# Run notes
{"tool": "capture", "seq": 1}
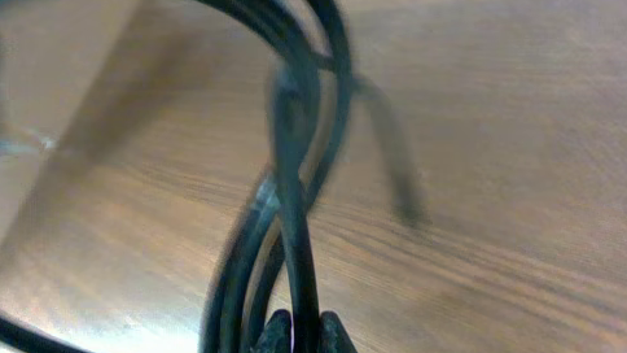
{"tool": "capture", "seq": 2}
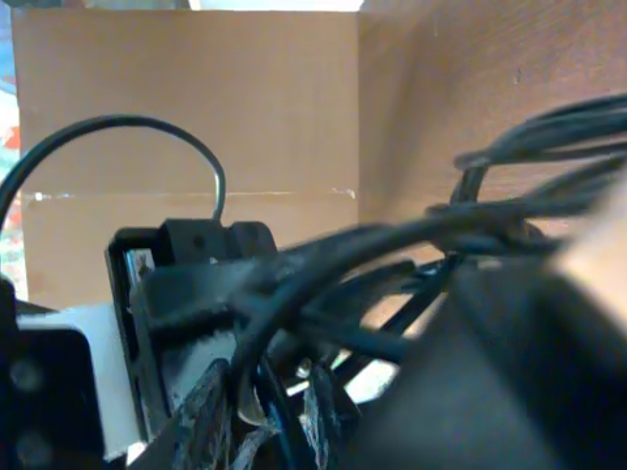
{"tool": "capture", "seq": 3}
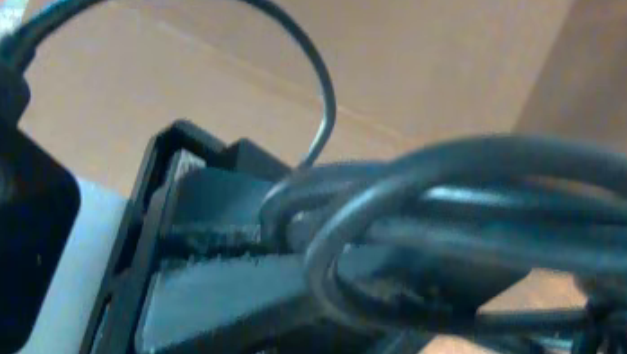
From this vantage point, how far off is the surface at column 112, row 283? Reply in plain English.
Its depth is about 5.8 inches.
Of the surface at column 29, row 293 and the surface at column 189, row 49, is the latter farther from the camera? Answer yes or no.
Yes.
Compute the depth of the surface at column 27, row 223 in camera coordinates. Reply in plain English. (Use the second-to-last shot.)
Approximately 34.5 inches.
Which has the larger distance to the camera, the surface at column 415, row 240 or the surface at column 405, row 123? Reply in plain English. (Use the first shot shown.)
The surface at column 405, row 123 is the more distant one.
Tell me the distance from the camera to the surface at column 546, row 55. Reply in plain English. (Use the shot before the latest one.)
I'd estimate 16.2 inches.
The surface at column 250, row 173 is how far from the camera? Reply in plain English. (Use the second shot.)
Roughly 38.1 inches.
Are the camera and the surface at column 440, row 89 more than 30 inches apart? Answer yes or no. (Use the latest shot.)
Yes.
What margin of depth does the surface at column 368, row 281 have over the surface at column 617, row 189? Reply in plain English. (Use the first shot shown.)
Roughly 2.8 inches farther from the camera.
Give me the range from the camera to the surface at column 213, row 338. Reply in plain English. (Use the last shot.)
The surface at column 213, row 338 sits about 4.7 inches away.
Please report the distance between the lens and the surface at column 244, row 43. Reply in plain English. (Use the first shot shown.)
Estimated at 24.8 inches.
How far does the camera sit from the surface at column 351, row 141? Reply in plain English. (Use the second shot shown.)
It's about 39.7 inches away.
